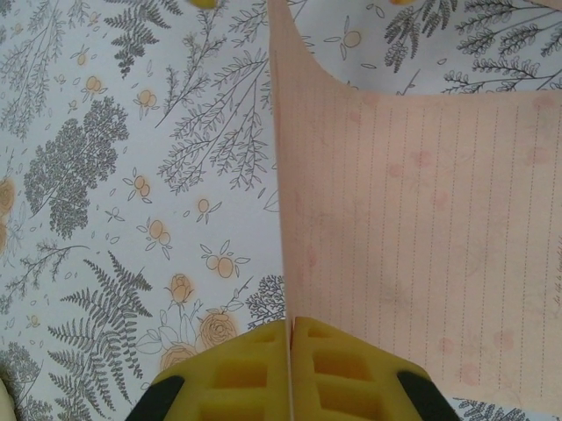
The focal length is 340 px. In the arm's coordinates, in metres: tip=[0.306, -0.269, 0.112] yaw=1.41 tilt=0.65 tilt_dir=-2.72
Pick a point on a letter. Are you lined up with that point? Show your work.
Letter: pixel (421, 219)
Spot straight below the gripper: (361, 287)
Offset right in the picture ≈ 0.033 m
Offset up in the picture ≈ 0.035 m
Picture right, in the arm's axes = (cos(yaw), sin(yaw)) = (cos(1.41), sin(1.41)) = (0.160, 0.987)
Picture up, in the arm's axes = (-sin(yaw), cos(yaw)) = (-0.987, 0.160)
Move = offset right · picture right + offset up · picture up = 0.033 · (0.160, 0.987) + 0.035 · (-0.987, 0.160) = (-0.029, 0.038) m
New position = tip + move = (0.306, -0.269) + (-0.029, 0.038) = (0.277, -0.231) m
Distance to move = √((-0.029)² + 0.038²) = 0.048 m
Lined up (within 0.02 m)? 0.048 ≥ 0.02, so no
